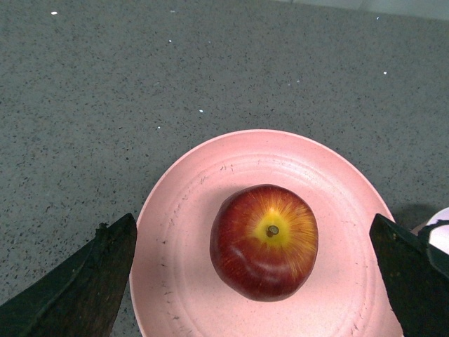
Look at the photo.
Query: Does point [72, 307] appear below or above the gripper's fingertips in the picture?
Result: Below.
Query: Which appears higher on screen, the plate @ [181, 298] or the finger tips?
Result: The finger tips.
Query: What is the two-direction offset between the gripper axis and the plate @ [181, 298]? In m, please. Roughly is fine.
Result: Left by 0.04 metres, down by 0.13 metres.
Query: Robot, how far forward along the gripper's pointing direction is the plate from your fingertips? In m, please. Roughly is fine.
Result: Approx. 0.06 metres.
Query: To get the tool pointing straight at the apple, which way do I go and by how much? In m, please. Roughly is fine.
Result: Right by 0.02 metres, down by 0.05 metres.
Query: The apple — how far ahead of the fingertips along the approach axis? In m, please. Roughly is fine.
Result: Approx. 0.06 metres.
